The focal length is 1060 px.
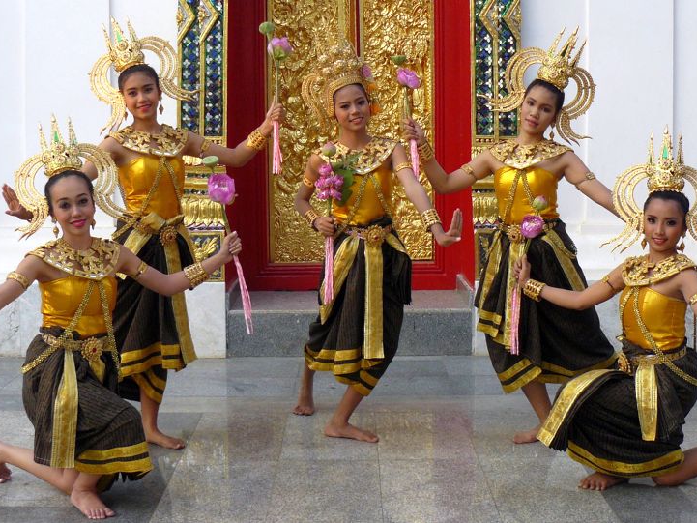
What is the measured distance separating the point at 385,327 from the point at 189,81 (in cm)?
233

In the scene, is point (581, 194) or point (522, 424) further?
point (581, 194)

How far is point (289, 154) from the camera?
7.26 metres

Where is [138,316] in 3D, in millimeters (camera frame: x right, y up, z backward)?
(-974, -256, -4934)

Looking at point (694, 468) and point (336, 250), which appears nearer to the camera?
point (694, 468)

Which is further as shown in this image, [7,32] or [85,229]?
[7,32]

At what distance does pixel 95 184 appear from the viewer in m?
4.64

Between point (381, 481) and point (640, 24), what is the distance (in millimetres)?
3860

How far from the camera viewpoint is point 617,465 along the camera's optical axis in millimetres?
4151

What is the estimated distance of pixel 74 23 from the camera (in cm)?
676

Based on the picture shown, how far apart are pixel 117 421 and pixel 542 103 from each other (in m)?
2.35

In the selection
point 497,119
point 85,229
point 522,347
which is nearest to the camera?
point 85,229

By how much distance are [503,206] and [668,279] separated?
1.03 meters

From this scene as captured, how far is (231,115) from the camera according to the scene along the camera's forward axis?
6.69 m

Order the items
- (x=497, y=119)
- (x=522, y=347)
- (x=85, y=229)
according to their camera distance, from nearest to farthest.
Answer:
(x=85, y=229) < (x=522, y=347) < (x=497, y=119)

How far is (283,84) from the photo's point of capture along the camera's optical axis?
7.25 meters

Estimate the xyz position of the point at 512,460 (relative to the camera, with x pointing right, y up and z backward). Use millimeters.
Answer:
(721, -874, -4640)

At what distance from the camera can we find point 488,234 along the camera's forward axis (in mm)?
6466

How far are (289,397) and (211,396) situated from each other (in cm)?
42

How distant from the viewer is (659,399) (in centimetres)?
407

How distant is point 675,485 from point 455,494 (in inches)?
35.1

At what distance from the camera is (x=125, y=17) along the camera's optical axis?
6717 millimetres

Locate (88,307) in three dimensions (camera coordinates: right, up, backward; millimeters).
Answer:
(-1019, -182, -4165)
